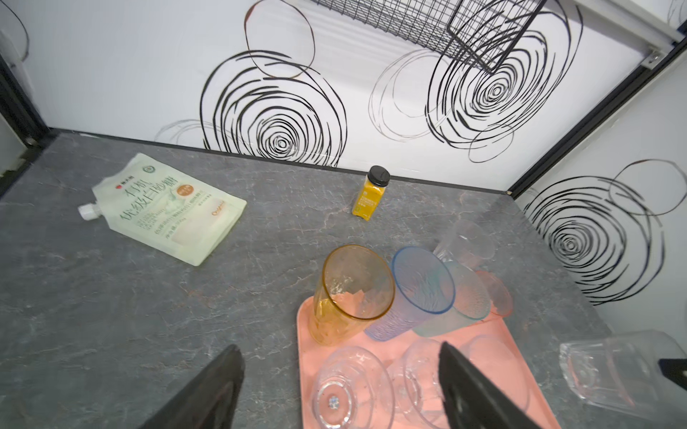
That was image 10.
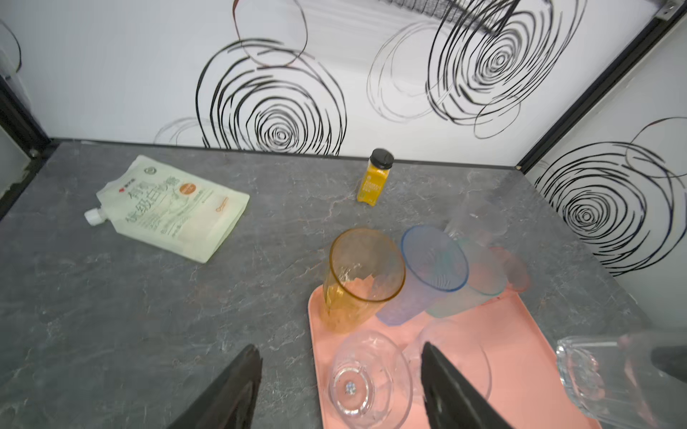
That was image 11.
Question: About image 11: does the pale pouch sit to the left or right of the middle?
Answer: Left.

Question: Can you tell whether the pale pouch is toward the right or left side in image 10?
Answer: Left.

